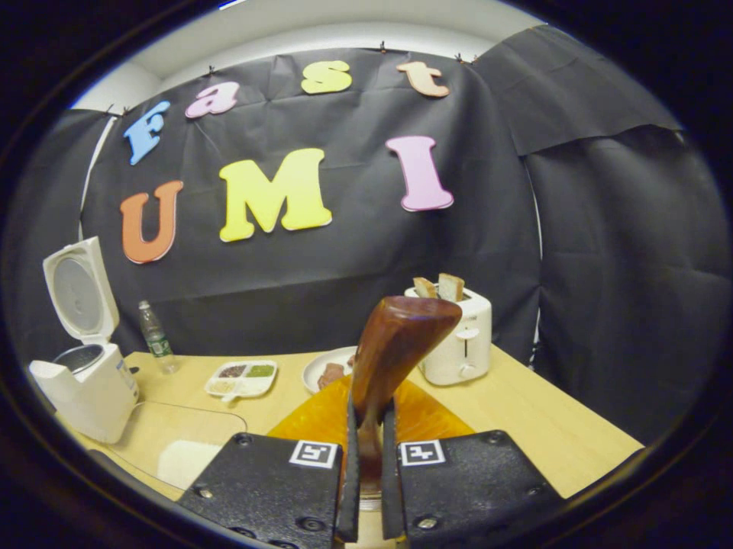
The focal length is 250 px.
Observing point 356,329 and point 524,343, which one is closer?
point 356,329

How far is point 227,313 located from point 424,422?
2.417 feet

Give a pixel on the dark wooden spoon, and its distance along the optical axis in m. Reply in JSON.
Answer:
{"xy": [399, 343], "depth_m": 0.081}

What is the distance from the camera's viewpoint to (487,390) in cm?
34.1

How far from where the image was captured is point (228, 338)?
66.5cm

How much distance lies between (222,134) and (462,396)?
3.575 feet

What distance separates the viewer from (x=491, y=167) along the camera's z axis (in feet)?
2.320

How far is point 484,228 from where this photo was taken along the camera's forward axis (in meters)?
0.732

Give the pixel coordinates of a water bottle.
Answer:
(155, 335)

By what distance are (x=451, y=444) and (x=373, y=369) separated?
0.045 m

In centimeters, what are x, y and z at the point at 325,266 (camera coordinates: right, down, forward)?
(-11.7, -2.6, 69.3)

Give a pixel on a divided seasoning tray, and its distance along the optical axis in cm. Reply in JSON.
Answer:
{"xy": [241, 379], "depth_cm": 45.0}

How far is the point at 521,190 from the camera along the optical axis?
713 mm

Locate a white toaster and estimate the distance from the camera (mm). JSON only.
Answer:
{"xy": [460, 343], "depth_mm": 359}

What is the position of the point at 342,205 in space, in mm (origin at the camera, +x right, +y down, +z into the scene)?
(-71, -232, 697)

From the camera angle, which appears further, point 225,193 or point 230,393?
point 225,193

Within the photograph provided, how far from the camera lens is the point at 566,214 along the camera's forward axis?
583mm

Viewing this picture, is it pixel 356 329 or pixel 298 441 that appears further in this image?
pixel 356 329

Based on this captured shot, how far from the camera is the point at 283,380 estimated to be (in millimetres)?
466

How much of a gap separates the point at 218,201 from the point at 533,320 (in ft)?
4.063

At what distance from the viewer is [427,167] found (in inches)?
27.21
